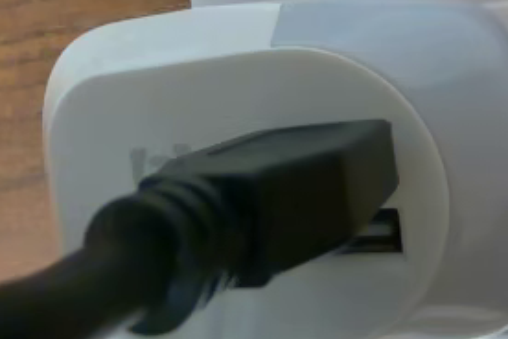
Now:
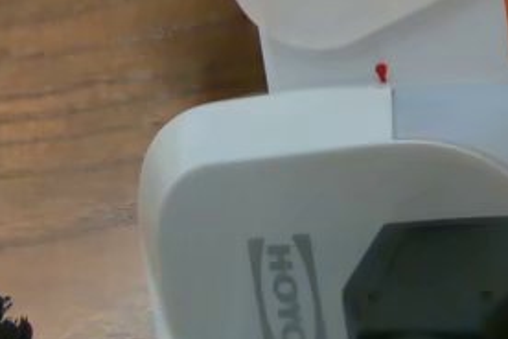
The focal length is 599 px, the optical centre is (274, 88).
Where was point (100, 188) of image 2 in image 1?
hidden
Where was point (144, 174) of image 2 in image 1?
[47, 93]
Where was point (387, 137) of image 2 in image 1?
[265, 44]
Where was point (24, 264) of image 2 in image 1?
out of view
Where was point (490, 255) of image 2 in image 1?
[326, 140]
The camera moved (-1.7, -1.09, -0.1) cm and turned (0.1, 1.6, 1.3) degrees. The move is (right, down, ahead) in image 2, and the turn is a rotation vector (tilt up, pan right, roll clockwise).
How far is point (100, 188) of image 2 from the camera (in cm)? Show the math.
In image 1: hidden, so can't triangulate
Depth by eye ≈ 15.1 cm
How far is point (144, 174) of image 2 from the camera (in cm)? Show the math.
In image 1: (47, 93)
Lens distortion: small
Corrected for the turn = (47, 93) rotated by (-0.1, -1.6, -1.3) degrees = (28, 100)
Shift in x = 28 - 144 = -116 px
Pixels from centre = 28 - 274 = -246 px
Depth = (focal length × move right - pixels from centre × move ahead) / shift = (599 × (-1.7) - (-246) × (-0.1)) / (-116) = (-1018.3 - 24.6) / (-116) = -1042.9 / (-116) = 9.0 cm
